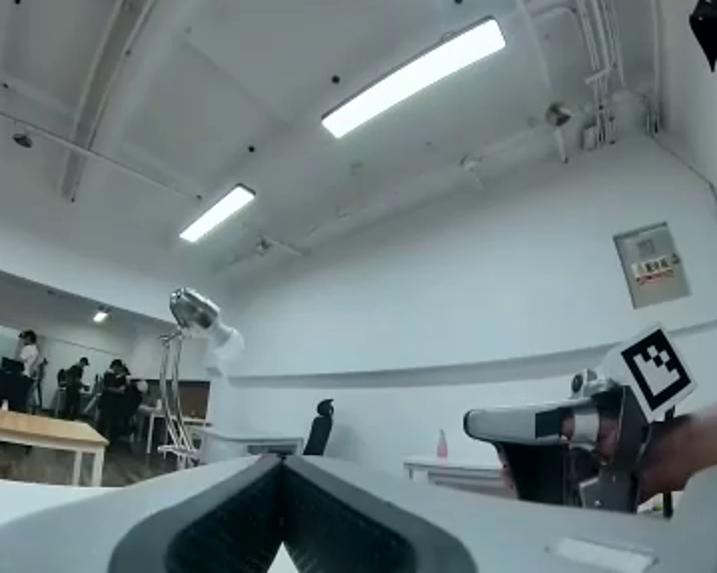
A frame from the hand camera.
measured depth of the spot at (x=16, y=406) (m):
1.84
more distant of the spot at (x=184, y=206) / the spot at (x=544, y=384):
spot at (x=184, y=206)
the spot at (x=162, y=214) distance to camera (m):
3.30
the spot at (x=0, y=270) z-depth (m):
1.85
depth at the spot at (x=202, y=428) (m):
2.81
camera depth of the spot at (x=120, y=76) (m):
1.68
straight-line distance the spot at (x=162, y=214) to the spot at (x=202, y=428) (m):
2.76
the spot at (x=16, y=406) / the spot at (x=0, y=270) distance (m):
1.63
